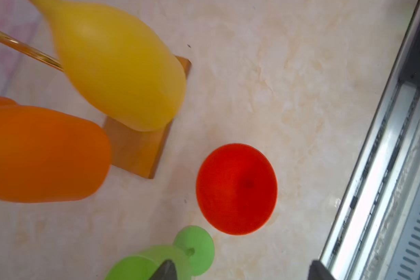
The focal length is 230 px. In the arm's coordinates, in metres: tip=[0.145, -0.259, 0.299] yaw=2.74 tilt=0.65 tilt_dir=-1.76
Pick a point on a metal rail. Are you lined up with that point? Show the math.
Metal rail: pixel (382, 186)
Spot straight below the gripper: (262, 221)
Offset right in the image ≈ 0.177 m
Offset up in the image ≈ 0.030 m
Image right, in the arm's axes = (cos(yaw), sin(yaw)) = (cos(2.74), sin(2.74)) = (-0.920, 0.391)
Image up, in the arm's axes = (-sin(yaw), cos(yaw)) = (-0.391, -0.920)
Move = offset right × image right + offset up × image up = 0.177 × (-0.920, 0.391) + 0.030 × (-0.391, -0.920) = (-0.175, 0.042) m
Target = tip + move = (0.145, -0.259) + (-0.175, 0.042) = (-0.030, -0.217) m
Distance to move = √((-0.175)² + 0.042²) = 0.180 m
Lined up (within 0.02 m)? 0.180 ≥ 0.02, so no
